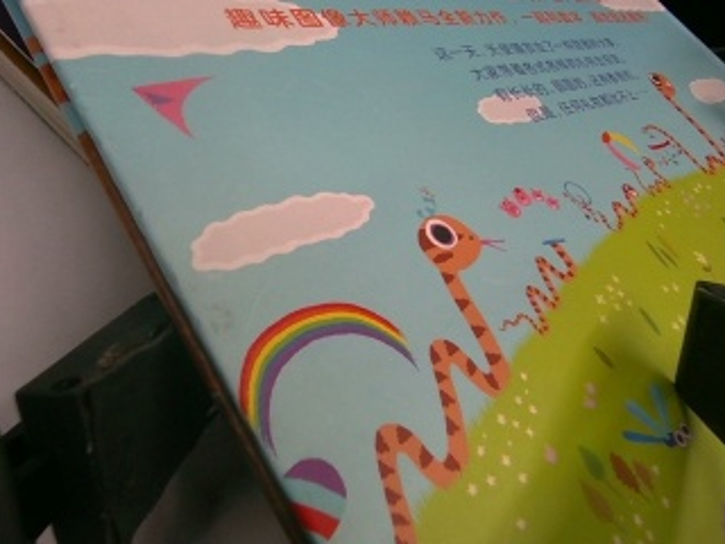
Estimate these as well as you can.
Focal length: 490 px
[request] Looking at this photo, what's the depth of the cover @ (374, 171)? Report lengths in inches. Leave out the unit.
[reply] 3.6
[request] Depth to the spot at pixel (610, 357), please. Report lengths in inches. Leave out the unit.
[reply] 3.5
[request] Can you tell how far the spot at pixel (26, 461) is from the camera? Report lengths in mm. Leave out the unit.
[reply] 59
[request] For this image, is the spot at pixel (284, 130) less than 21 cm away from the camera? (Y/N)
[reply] Y.
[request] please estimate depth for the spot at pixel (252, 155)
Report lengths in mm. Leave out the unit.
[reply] 83
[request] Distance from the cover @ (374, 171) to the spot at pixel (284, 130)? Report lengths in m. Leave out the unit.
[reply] 0.018
